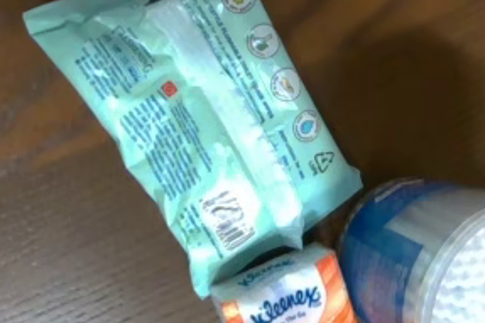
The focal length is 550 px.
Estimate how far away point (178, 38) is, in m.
0.20
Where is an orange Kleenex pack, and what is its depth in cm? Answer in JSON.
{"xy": [284, 300], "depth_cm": 21.5}
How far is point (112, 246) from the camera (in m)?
0.23
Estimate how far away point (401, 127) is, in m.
0.25
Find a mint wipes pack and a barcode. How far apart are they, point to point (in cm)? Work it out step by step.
Mint wipes pack: at (163, 46), depth: about 20.1 cm
Barcode: at (223, 212), depth: about 21.8 cm
Gap in the image plane: about 6.6 cm
Depth gap = 21.8 - 20.1 = 1.7 cm
Total distance = sqrt(gap in the image plane^2 + depth gap^2) = sqrt(6.6^2 + 1.7^2) = 6.8 cm
